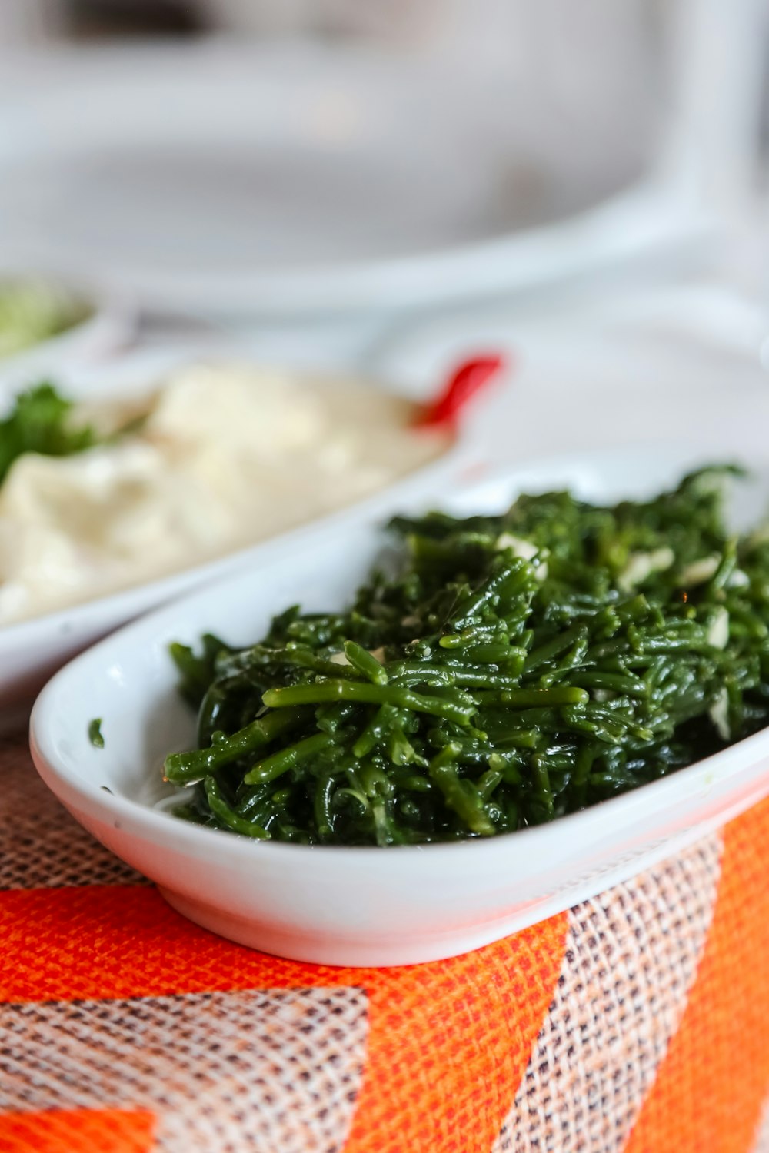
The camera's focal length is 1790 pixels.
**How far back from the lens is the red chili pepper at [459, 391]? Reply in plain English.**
It's 45.8 cm away.

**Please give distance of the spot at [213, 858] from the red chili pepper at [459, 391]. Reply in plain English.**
The distance is about 19.8 cm.

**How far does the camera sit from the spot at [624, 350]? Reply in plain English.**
54.8 cm, roughly.

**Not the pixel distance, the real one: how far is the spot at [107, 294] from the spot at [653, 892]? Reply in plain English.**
Roughly 29.3 cm in a straight line.

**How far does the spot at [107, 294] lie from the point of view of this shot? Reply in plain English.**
Approximately 54.7 cm.

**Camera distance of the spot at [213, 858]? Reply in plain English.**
The spot at [213, 858] sits about 29.0 cm away.

